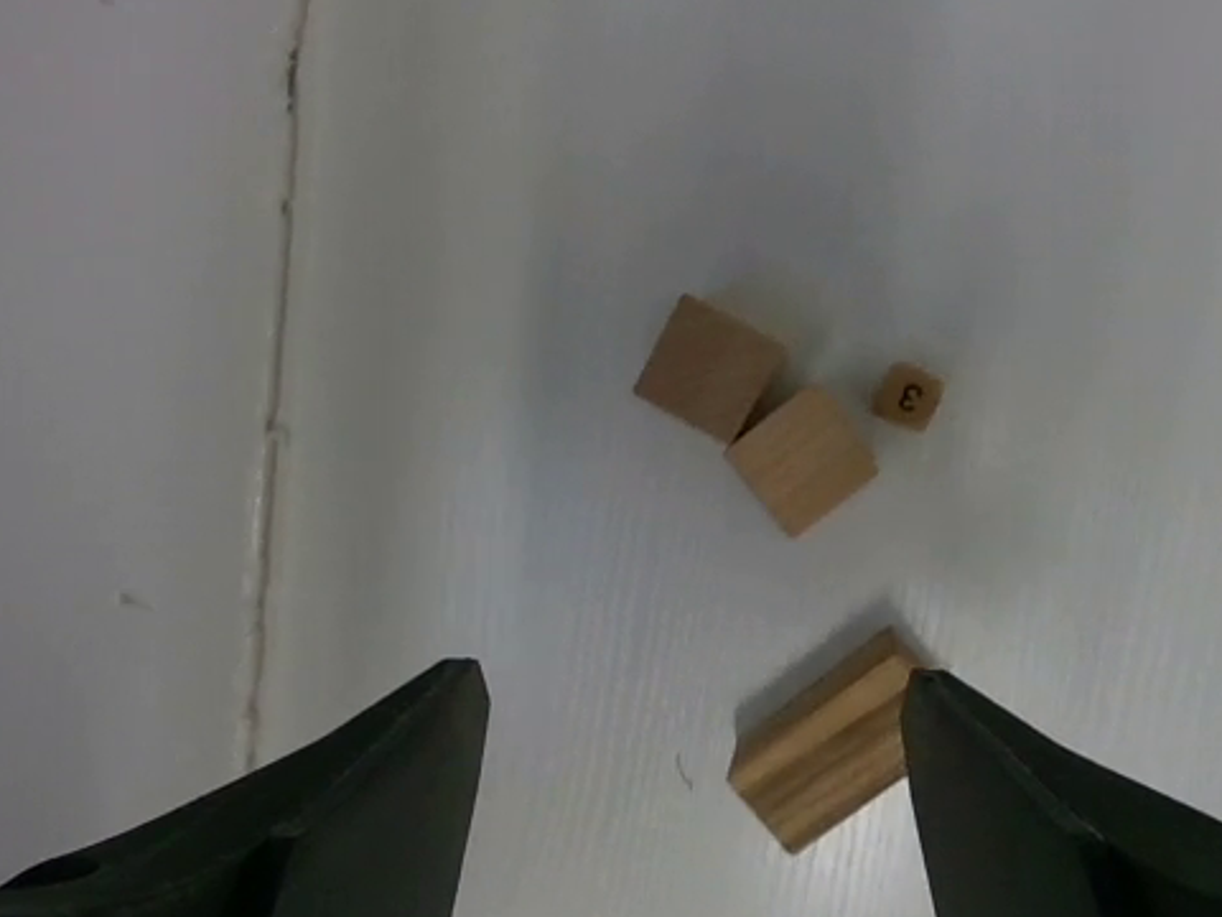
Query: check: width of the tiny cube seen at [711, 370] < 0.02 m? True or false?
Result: False
